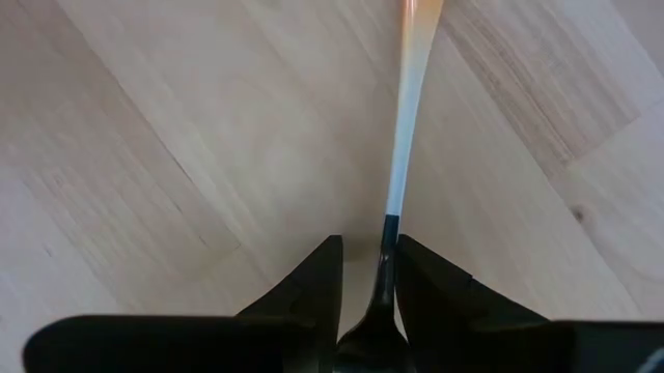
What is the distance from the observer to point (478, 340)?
2.12 inches

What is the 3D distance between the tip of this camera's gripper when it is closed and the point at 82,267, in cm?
9.4

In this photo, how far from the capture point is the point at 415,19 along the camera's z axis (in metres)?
0.100

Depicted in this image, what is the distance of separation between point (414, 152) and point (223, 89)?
2.45 inches

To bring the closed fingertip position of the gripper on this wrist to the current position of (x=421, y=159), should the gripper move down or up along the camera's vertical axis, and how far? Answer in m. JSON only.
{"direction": "up", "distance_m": 0.029}

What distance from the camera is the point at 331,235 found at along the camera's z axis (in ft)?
0.345

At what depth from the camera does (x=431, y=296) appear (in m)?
0.072

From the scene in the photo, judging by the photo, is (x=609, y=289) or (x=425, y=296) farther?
(x=609, y=289)

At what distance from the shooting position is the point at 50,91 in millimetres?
105

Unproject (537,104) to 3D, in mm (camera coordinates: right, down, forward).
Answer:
(63, -26, 103)

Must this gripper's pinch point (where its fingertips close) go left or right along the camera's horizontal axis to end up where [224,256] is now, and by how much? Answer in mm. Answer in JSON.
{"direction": "left", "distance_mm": 46}

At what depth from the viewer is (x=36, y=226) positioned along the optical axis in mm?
109

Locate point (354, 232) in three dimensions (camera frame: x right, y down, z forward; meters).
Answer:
(0.006, 0.014, 0.107)

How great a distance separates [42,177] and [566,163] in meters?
0.167

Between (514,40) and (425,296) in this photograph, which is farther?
(514,40)

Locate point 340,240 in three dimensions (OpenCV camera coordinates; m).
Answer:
(0.002, 0.015, 0.100)

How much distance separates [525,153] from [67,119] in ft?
0.474

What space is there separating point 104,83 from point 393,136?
0.302 feet

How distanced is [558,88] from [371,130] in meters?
0.059

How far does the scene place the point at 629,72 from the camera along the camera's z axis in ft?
0.332

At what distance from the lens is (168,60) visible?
10.3 centimetres

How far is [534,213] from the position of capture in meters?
0.106

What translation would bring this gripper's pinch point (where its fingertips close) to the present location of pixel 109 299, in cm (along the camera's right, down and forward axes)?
(-8.5, 1.8, 0.1)

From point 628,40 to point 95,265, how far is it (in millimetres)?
182
